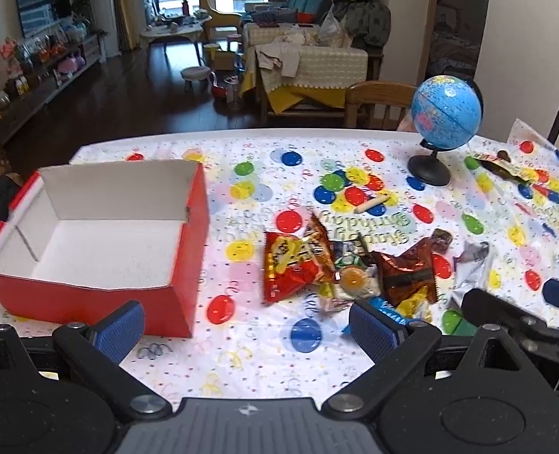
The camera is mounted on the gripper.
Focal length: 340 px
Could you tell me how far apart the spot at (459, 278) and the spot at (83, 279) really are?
~540 millimeters
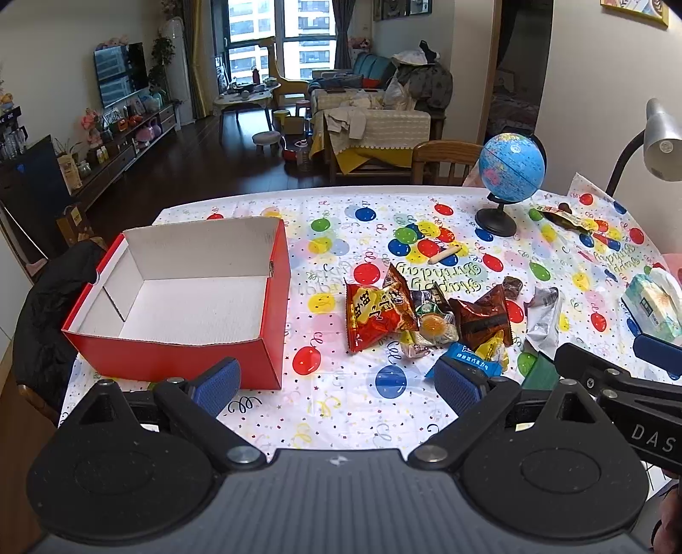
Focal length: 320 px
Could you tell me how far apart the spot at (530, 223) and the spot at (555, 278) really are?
~175 millimeters
